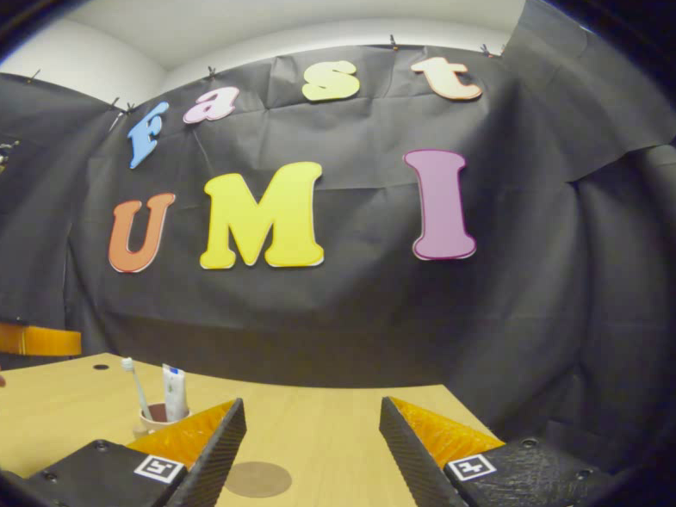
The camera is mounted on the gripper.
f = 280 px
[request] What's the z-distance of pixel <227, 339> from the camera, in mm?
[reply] 664 mm.
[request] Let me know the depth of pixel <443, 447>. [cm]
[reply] 7.7 cm.
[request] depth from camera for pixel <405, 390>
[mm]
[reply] 599 mm.
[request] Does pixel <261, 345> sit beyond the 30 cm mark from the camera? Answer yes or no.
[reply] Yes.
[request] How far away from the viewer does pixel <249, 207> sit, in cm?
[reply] 76.2 cm.
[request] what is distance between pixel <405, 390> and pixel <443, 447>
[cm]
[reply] 61.4 cm.
